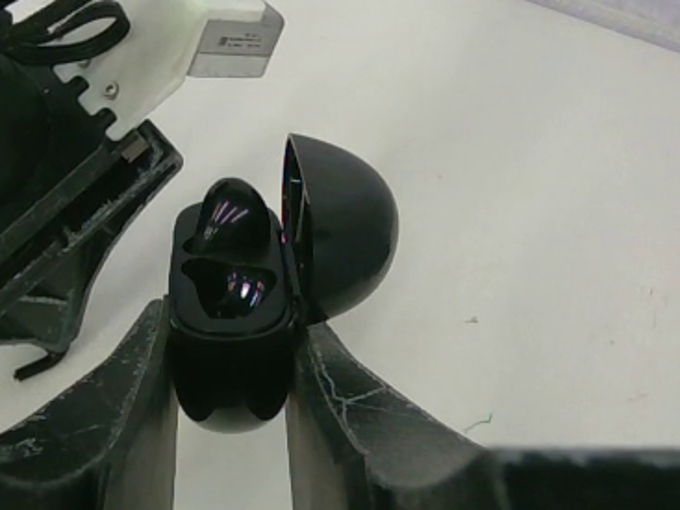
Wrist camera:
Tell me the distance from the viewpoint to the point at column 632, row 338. Depth: 395 millimetres.
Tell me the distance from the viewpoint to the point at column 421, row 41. Depth: 553 millimetres.
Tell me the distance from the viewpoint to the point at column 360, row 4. Depth: 576 millimetres.
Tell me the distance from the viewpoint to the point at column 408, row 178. Depth: 449 millimetres.
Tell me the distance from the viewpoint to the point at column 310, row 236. Depth: 120 millimetres.
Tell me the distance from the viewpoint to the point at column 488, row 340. Depth: 379 millimetres.
